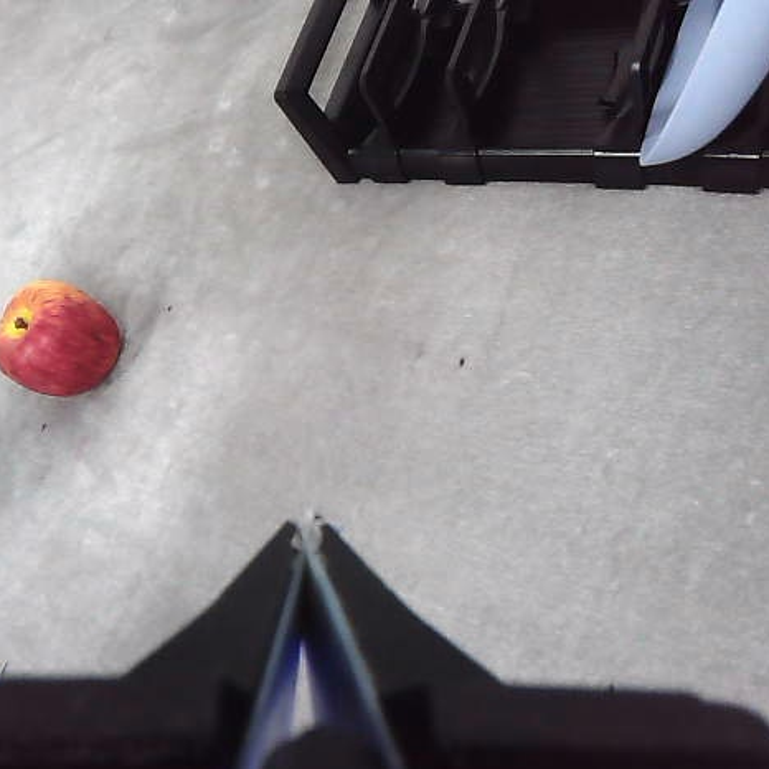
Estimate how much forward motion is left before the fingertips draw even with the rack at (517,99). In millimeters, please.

338 millimeters.

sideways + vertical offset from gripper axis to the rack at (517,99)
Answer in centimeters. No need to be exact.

Right: 11 centimeters; up: 7 centimeters.

